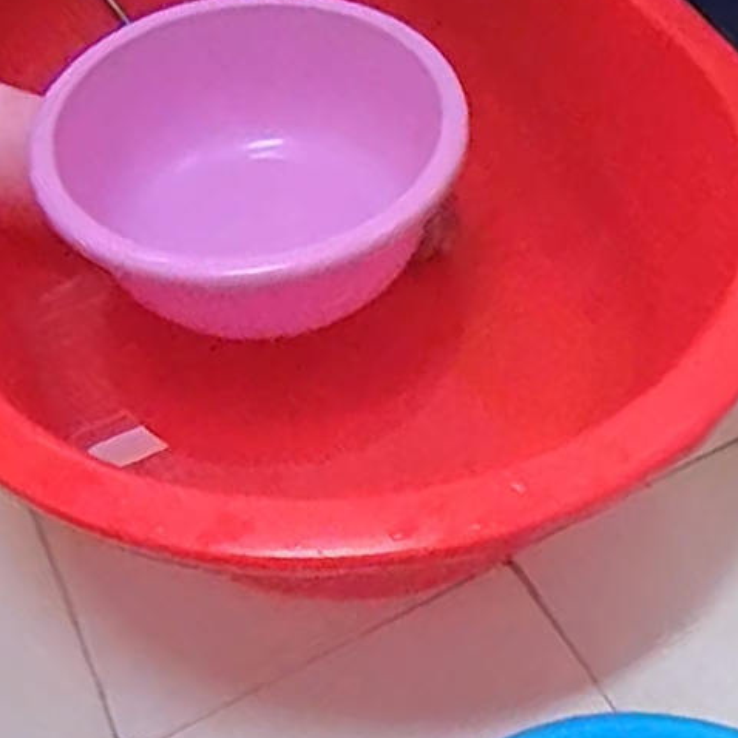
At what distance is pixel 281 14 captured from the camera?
0.801 metres

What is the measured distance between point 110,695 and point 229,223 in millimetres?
372

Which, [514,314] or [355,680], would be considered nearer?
[355,680]

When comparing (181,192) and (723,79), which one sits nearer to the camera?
(723,79)

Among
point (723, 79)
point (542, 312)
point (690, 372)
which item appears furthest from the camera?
point (542, 312)

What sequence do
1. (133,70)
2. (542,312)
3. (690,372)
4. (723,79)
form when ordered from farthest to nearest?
(542,312), (133,70), (723,79), (690,372)

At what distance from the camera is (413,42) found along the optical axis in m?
0.700

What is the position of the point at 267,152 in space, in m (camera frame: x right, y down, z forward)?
(-0.082, -0.176, 0.829)

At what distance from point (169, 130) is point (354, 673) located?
0.431 m

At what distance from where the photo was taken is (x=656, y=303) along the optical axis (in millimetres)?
826

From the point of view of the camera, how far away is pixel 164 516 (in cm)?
50.1

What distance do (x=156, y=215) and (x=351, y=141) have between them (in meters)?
0.169

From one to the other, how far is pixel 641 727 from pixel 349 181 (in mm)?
489

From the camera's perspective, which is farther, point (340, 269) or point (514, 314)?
point (514, 314)

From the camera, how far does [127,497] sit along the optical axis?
19.82 inches

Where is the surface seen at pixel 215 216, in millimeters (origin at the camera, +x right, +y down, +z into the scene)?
(-124, -123, 830)

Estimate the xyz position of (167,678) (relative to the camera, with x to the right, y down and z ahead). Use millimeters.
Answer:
(-137, 211, 704)

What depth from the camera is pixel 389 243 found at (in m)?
0.680

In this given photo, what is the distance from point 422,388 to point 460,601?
0.198m

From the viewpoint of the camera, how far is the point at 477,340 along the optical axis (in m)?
0.850

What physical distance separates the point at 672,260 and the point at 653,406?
338mm

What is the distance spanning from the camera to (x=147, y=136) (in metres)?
0.793

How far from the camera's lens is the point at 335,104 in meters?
0.830
